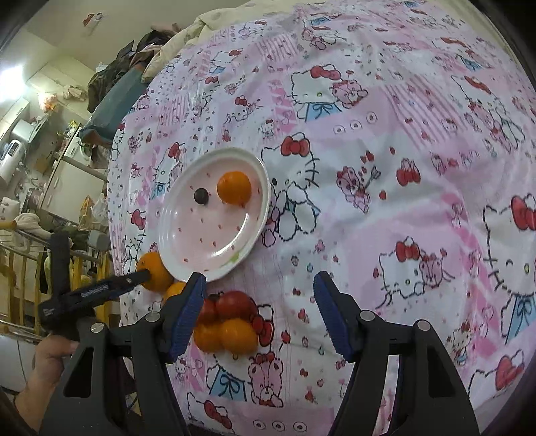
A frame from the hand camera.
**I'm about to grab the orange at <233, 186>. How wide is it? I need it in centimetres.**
4.3 centimetres

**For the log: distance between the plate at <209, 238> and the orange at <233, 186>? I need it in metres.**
0.083 metres

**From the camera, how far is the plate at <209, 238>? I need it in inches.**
11.1 inches

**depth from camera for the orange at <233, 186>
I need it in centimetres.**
24.7 centimetres

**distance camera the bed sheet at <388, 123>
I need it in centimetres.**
18.3 centimetres

